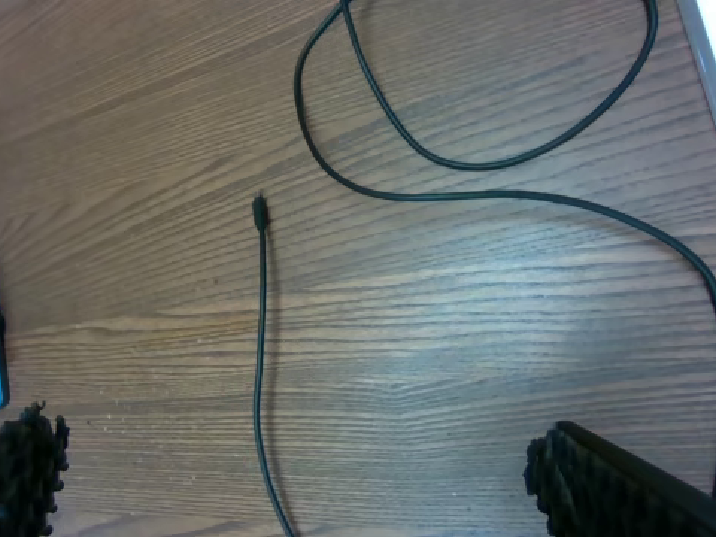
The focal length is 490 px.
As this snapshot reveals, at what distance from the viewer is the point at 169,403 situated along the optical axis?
38.0cm

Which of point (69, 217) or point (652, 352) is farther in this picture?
point (69, 217)

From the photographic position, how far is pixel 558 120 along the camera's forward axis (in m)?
0.317

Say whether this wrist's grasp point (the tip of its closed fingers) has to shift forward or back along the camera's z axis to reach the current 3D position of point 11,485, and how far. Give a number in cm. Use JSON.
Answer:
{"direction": "back", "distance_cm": 2.3}

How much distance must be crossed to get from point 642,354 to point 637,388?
0.063 ft

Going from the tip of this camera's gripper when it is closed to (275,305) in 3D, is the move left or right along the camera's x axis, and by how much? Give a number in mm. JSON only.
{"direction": "left", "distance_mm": 54}

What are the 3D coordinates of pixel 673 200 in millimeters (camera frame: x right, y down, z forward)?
(178, -39, 292)

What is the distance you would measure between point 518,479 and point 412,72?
0.278 m

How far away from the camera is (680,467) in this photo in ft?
0.901

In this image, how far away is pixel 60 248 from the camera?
44.1 cm

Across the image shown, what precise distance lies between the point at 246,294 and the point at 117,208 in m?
0.164

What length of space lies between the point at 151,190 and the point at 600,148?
1.137 ft

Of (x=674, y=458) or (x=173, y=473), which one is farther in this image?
(x=173, y=473)

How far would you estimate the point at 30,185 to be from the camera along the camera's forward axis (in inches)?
18.36

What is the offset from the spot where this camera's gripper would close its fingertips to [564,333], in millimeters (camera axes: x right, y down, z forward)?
(131, 4, 206)

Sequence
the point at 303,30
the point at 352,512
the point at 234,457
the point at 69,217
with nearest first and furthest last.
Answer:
the point at 352,512 → the point at 234,457 → the point at 303,30 → the point at 69,217

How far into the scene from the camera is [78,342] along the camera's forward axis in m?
0.419

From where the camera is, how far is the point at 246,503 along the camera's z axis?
0.348 metres

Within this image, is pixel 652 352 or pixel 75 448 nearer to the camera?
pixel 652 352

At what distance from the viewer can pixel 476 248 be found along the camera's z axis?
323 millimetres

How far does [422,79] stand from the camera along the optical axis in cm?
34.9

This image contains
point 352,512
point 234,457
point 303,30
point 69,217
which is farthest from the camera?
point 69,217

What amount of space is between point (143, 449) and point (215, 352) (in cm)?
10.5

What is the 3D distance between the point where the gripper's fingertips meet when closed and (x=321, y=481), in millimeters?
265

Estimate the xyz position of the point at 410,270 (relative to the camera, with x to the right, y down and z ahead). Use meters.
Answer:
(0.035, 0.001, 0.334)

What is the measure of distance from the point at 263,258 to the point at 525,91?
0.702 ft

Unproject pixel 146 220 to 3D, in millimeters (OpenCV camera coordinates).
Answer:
(-187, -43, 411)
